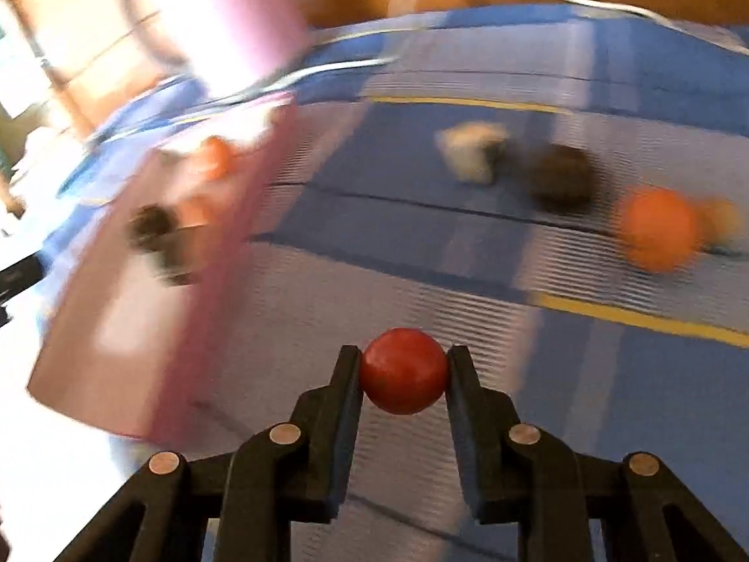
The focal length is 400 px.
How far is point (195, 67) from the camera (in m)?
0.42
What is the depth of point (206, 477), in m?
0.07
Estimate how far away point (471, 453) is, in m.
0.08
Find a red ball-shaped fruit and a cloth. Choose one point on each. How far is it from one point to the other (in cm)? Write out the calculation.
Red ball-shaped fruit: at (403, 371), depth ≈ 10.5 cm
Cloth: at (707, 422), depth ≈ 11.5 cm
Offset in the image plane ≈ 12.6 cm
Depth offset = 11.5 − 10.5 = 1.0 cm
Total distance = √(offset in the image plane² + depth offset²) = √(12.6² + 1.0²) = 12.6 cm
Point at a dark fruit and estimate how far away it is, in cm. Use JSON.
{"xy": [562, 179], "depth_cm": 19.4}
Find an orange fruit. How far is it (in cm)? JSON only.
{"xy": [657, 227], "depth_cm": 14.7}
